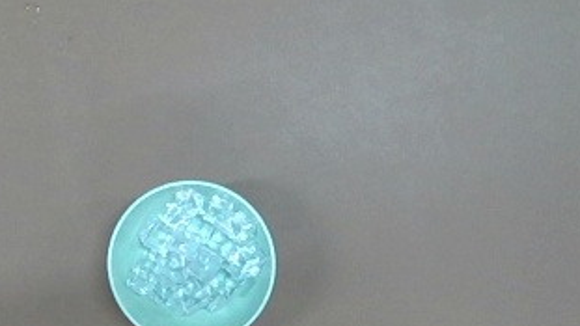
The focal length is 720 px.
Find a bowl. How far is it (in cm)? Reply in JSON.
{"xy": [125, 293], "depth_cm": 59.2}
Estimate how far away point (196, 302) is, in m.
0.60
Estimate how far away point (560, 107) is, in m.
0.60
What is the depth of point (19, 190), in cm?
62.3
